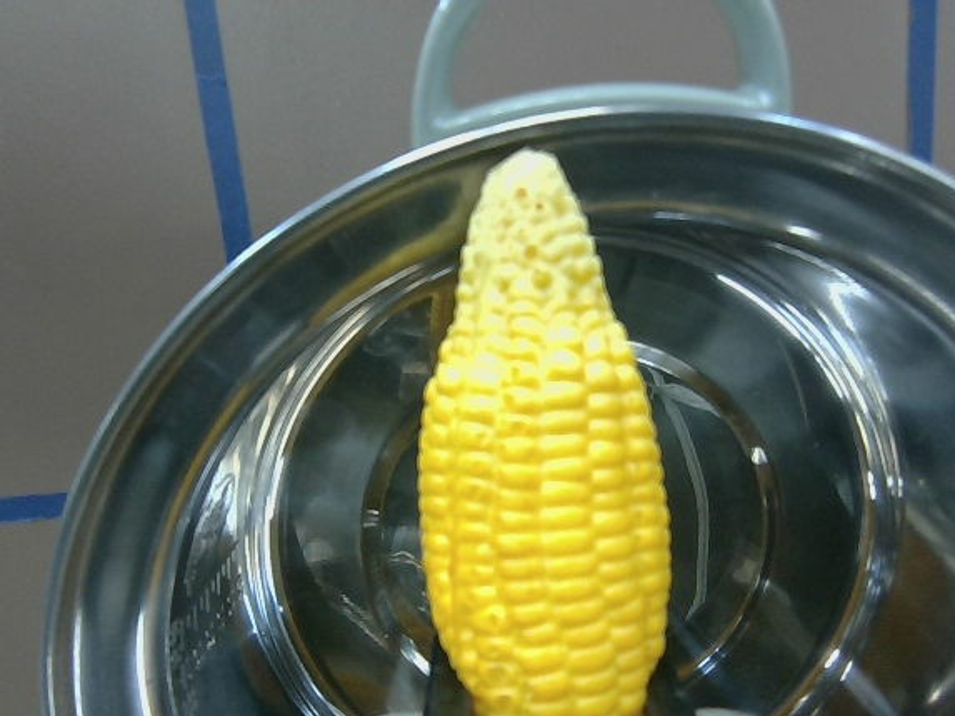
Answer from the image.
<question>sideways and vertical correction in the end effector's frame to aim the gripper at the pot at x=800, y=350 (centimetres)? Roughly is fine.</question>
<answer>Shift 8 cm to the right and 7 cm up.</answer>
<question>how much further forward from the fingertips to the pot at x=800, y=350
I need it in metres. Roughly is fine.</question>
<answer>That'd be 0.06 m.</answer>
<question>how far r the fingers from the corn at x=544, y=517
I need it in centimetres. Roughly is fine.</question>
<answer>Roughly 6 cm.</answer>
